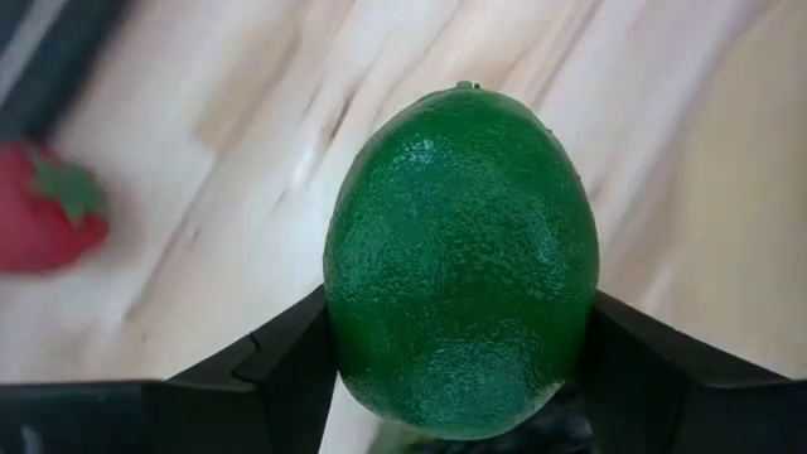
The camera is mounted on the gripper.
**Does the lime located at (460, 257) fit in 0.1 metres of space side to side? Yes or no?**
yes

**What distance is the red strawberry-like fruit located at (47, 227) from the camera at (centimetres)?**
about 19.1 centimetres

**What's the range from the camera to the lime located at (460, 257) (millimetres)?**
about 80 millimetres

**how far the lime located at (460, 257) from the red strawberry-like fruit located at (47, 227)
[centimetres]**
about 21.2 centimetres

